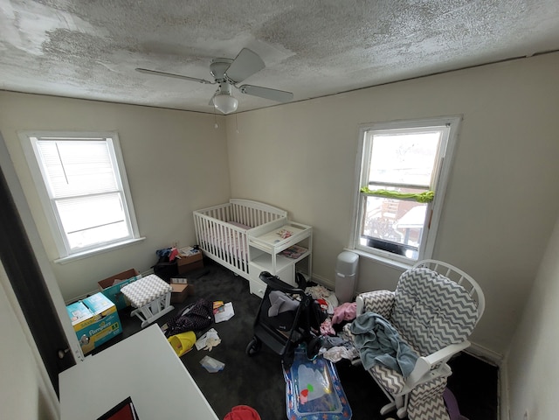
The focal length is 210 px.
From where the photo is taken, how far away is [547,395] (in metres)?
1.01

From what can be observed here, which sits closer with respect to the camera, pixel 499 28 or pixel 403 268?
pixel 499 28

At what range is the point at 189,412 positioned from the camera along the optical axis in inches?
31.5

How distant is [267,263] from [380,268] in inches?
50.0

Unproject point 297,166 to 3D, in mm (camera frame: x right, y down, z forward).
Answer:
(232, -561, 2766)

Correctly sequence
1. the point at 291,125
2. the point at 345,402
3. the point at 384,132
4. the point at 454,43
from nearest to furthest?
the point at 454,43, the point at 345,402, the point at 384,132, the point at 291,125

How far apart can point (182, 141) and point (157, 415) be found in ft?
10.1

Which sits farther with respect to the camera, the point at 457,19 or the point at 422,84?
the point at 422,84

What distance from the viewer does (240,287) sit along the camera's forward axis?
9.36ft

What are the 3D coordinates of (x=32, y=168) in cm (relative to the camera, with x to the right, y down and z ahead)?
(-246, -41, 212)

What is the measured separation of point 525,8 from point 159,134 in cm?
334

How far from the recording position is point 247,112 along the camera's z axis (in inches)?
125

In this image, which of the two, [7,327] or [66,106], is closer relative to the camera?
[7,327]

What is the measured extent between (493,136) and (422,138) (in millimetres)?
467

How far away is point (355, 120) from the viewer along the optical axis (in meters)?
2.19

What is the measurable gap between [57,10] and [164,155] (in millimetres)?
2242

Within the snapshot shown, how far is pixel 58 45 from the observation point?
1.16 metres

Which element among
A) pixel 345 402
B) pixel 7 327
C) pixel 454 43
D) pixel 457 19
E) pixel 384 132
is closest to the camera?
pixel 7 327

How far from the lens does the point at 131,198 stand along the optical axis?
2805 mm

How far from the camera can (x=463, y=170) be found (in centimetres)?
172

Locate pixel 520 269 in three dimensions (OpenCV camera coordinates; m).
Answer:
(1.83, 0.46, 1.62)

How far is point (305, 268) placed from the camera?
3.02 m

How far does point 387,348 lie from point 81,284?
10.9 ft
